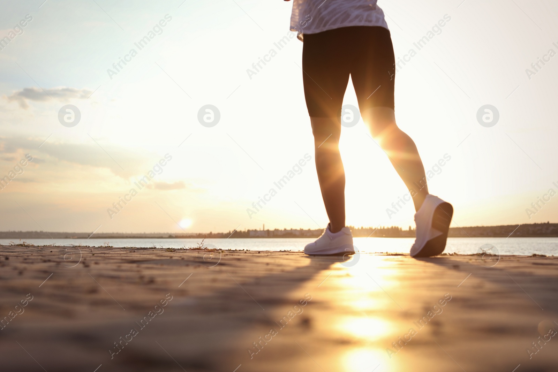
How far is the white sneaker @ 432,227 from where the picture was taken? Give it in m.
~2.19m
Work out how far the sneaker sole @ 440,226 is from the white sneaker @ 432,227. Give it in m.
~0.03m
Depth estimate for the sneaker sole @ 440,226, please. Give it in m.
~2.19m
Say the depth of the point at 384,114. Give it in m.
~2.27m
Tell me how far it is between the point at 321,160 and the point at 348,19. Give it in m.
~0.58m
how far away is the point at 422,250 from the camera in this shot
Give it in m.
~2.24m
